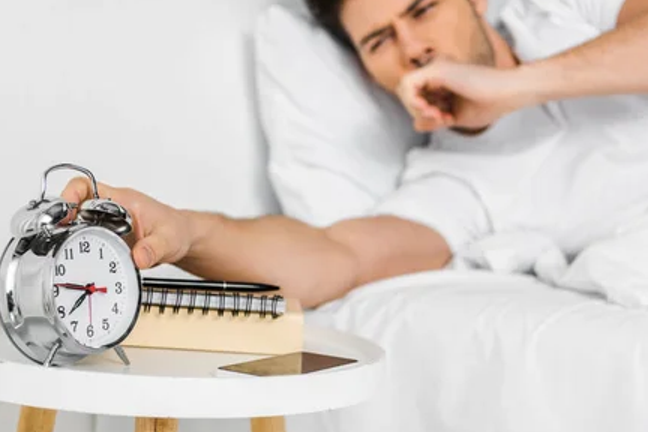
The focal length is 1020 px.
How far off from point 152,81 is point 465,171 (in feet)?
1.72

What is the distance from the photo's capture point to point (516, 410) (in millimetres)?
1107

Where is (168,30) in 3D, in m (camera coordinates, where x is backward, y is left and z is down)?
(-1.46, 0.22, -0.27)

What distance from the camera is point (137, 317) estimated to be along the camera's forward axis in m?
0.89

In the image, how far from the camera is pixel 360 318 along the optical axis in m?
1.27

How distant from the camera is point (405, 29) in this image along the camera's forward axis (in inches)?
61.9

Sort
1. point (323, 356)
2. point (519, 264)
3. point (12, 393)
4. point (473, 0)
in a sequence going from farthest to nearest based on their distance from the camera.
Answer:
1. point (473, 0)
2. point (519, 264)
3. point (323, 356)
4. point (12, 393)

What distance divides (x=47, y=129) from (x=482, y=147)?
2.32 feet

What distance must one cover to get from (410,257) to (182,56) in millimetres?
443

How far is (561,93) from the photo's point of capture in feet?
4.49

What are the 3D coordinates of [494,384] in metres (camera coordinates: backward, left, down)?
(-1.13, -0.19, 0.19)

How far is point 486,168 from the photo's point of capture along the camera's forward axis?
162 cm

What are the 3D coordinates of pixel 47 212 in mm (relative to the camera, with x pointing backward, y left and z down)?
(-856, 236, -3)

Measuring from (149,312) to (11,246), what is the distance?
0.18 m

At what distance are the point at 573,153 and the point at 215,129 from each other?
55 centimetres

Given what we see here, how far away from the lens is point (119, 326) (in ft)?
2.86

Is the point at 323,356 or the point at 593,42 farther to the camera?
the point at 593,42

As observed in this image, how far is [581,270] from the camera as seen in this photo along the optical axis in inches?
51.4

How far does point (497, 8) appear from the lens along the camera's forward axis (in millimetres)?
2175

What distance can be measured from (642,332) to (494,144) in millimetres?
615

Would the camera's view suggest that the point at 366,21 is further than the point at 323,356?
Yes

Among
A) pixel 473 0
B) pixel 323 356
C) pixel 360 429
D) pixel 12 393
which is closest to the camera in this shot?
pixel 12 393
